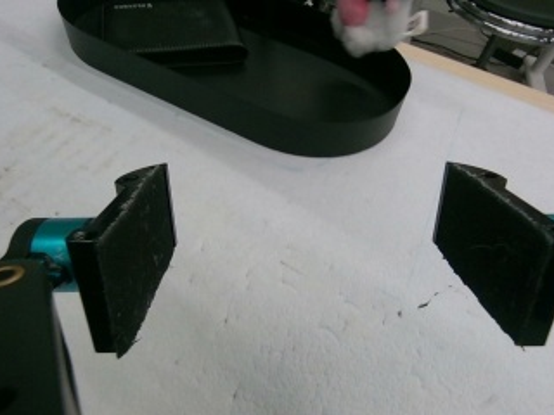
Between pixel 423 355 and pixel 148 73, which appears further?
pixel 148 73

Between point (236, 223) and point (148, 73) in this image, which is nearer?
point (236, 223)

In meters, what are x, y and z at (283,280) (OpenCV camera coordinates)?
(0.003, 0.038, 0.195)

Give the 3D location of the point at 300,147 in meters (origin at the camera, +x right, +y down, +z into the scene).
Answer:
(0.016, -0.040, 0.252)

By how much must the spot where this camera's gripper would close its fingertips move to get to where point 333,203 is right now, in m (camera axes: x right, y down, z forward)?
(0.027, -0.009, 0.121)

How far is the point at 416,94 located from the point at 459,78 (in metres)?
0.062

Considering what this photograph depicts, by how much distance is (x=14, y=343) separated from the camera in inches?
2.05

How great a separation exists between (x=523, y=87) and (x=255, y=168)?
32.7 cm

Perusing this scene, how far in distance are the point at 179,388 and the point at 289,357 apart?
50 millimetres

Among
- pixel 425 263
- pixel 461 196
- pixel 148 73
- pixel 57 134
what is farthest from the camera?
pixel 148 73

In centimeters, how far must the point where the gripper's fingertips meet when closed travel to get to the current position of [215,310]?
9.0

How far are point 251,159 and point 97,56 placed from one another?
0.148 m

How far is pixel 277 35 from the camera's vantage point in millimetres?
355

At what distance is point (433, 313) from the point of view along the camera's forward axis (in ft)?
0.635

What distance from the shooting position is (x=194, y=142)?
0.253 metres

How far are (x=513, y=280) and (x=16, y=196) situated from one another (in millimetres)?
236

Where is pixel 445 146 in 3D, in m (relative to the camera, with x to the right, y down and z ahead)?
(0.127, -0.046, 0.284)

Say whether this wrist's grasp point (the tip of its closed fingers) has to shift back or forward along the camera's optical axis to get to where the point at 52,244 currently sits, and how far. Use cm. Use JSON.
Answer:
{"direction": "back", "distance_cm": 3.3}

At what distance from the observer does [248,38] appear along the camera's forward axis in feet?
1.148

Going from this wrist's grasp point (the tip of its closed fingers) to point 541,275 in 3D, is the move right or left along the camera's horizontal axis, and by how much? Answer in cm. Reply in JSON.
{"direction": "right", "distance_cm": 4.3}

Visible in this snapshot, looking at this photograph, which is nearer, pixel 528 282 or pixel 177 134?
pixel 528 282

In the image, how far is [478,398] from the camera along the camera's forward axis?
16.9 centimetres

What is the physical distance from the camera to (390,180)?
252 mm

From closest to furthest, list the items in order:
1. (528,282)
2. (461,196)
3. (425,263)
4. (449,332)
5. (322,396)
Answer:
(528,282) < (461,196) < (322,396) < (449,332) < (425,263)

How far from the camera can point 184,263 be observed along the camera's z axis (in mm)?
194

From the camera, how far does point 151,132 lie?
254 millimetres

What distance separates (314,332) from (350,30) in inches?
8.65
